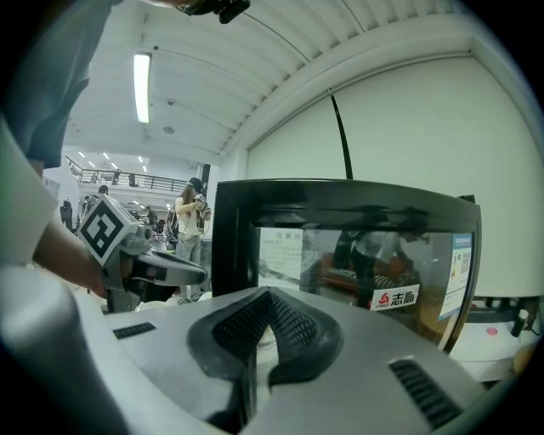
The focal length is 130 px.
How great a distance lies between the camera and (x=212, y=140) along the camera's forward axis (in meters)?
2.34

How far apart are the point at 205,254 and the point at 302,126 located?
2308mm

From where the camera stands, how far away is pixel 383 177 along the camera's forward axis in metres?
0.76

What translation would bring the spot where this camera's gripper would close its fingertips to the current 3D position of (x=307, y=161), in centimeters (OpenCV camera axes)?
(38.6, -67.7, 118.3)

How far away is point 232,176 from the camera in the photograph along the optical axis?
7.473 feet

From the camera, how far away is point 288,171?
1.49 metres

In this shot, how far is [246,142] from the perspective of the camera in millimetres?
2123

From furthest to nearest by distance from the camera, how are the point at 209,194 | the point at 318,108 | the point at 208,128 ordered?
1. the point at 209,194
2. the point at 208,128
3. the point at 318,108

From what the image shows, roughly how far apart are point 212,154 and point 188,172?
177.17 inches

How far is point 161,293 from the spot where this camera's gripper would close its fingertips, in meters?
0.19

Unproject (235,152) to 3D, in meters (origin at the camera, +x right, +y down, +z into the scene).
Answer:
(-0.731, -1.325, 2.313)

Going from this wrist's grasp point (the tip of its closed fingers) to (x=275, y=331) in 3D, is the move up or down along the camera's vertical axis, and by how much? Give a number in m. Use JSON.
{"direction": "down", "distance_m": 0.040}

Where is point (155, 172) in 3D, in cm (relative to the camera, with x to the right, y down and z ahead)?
(-575.7, -236.3, 486.3)

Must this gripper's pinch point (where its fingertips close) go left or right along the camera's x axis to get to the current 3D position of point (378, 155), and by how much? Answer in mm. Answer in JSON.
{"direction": "right", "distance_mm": 849}

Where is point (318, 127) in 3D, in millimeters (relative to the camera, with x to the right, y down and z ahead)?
(510, -1023, 1192)

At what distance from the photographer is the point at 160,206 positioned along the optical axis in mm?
5337

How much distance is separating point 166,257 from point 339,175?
4.034 feet

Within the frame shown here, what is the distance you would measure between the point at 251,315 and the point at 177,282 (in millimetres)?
128

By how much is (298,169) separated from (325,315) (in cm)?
147.7

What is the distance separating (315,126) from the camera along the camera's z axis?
3.996 feet

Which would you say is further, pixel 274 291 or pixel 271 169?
pixel 271 169

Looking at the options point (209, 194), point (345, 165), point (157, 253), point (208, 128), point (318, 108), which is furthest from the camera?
point (209, 194)

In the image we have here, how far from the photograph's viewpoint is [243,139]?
2066 millimetres

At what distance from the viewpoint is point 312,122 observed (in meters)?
1.25

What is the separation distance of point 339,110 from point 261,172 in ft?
4.39

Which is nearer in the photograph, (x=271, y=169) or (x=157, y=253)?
(x=157, y=253)

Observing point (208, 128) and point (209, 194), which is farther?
point (209, 194)
